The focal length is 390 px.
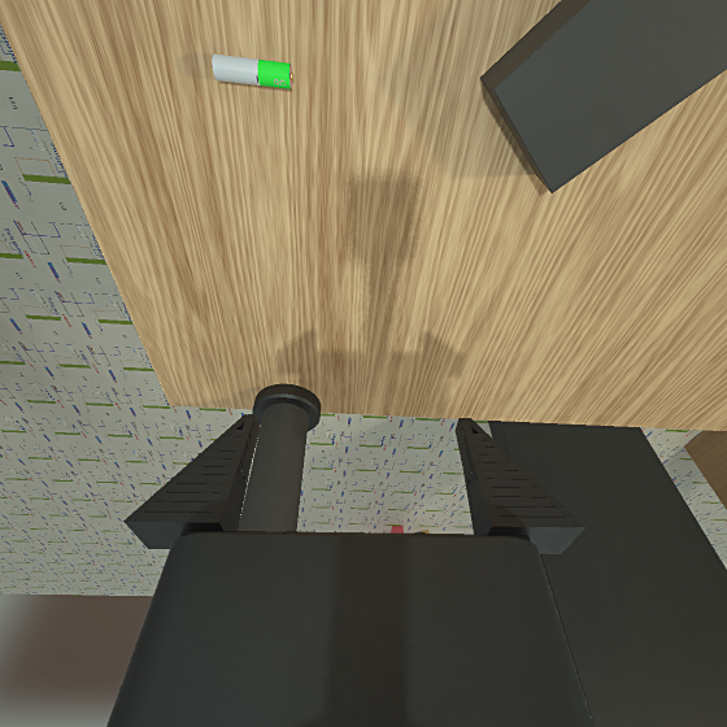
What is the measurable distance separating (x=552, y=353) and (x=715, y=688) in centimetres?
96.6

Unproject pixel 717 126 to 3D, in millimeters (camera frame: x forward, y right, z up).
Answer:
(291, 266, 178)

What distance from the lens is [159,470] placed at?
78.52 inches

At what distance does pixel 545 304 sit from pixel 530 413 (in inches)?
7.65

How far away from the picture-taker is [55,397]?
1.573 metres

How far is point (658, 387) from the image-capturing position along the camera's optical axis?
1.659ft

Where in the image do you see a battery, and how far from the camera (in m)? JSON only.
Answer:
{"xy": [252, 72], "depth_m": 0.255}

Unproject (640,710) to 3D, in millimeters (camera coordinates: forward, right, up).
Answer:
(797, 572, -716)

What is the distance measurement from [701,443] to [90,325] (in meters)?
2.547

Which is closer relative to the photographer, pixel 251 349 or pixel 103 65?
pixel 103 65

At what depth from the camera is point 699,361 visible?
0.471 m

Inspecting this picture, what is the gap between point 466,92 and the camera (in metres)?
0.275

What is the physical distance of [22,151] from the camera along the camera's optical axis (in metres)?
0.919

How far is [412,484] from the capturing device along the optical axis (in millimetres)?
2117

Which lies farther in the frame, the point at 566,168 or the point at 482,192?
the point at 482,192

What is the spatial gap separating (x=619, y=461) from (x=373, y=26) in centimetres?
136.9

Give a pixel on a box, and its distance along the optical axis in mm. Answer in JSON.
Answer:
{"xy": [603, 77], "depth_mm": 237}

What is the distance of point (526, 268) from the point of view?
1.238 feet

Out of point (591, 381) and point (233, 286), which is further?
point (591, 381)
